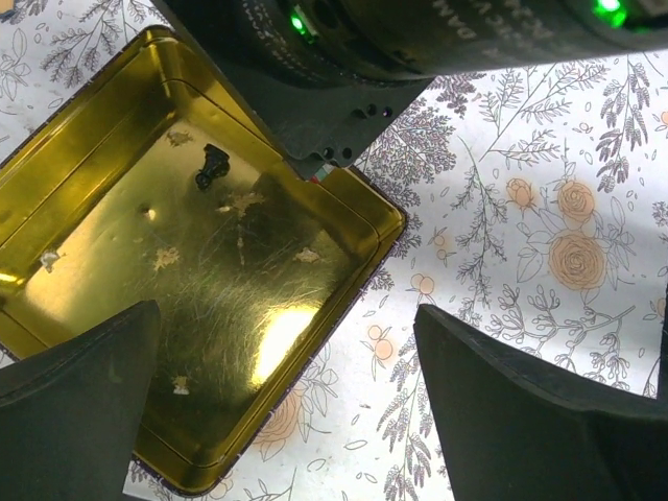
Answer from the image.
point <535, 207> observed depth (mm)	306
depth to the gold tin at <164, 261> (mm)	248
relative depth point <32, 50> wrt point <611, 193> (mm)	-56
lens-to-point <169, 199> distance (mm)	256
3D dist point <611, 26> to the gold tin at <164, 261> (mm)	237
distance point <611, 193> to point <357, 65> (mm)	293
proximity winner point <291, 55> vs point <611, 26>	point <611, 26>
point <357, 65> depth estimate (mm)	91
